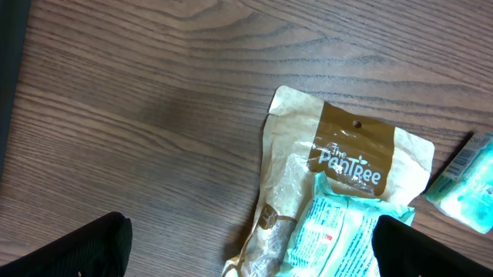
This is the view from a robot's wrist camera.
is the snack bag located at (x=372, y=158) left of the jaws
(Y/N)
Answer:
N
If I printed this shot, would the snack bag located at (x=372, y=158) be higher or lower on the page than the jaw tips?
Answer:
higher
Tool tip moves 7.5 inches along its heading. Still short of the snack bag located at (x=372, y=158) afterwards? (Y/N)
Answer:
N
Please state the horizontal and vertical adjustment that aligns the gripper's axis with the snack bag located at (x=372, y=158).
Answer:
4.2 inches to the right; 1.3 inches down
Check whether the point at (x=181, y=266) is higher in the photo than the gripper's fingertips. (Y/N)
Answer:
N
